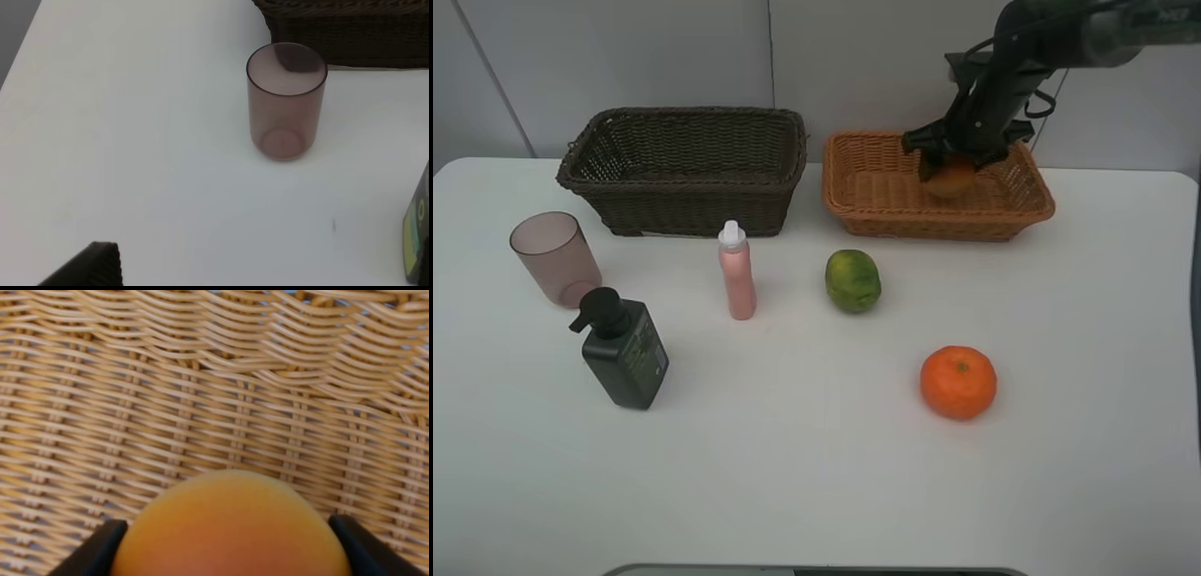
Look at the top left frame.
What width must the gripper clear to close on the cup seen at 285,100?
6.3 centimetres.
What's the real length of the cup seen at 285,100, longest dimension?
11.1 centimetres.
I'd like to know the distance between the cup seen at 285,100 and the dark basket seen at 380,7.
14.7 centimetres.
Range to the cup seen at 285,100?
39.3 centimetres.
Depth to the dark basket seen at 380,7, please.
45.8 centimetres.
